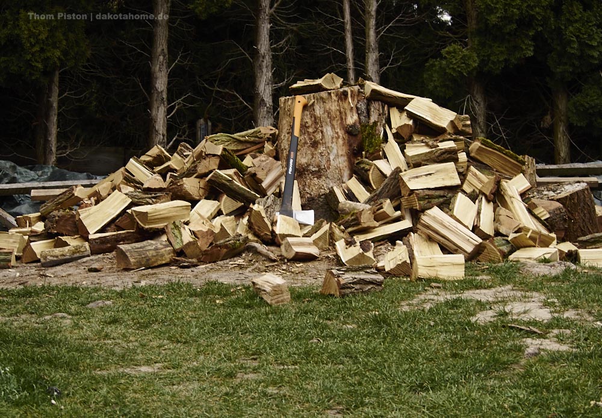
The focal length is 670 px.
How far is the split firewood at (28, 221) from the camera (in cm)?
929.7
